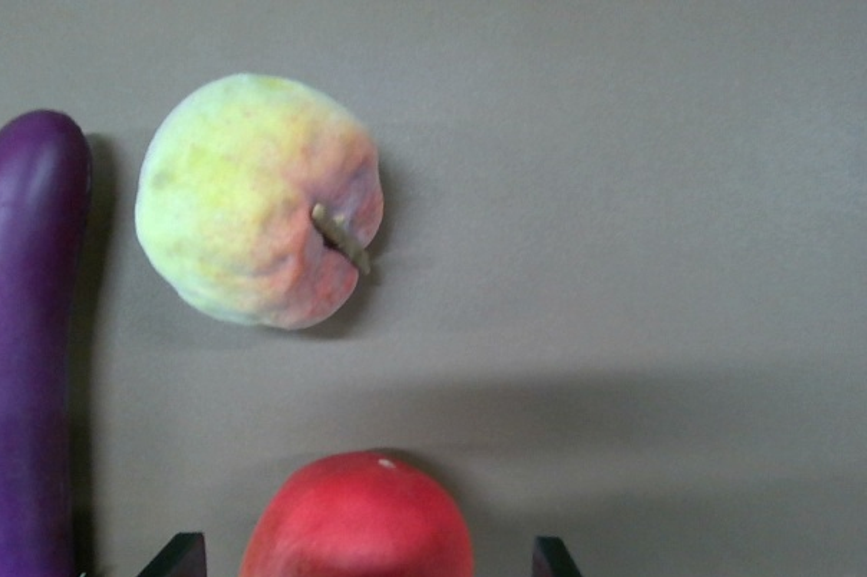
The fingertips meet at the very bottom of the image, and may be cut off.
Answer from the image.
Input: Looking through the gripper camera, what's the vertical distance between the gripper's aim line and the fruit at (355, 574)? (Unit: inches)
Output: 0.2 down
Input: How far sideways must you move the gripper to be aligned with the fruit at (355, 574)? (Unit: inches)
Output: 0.2 to the left
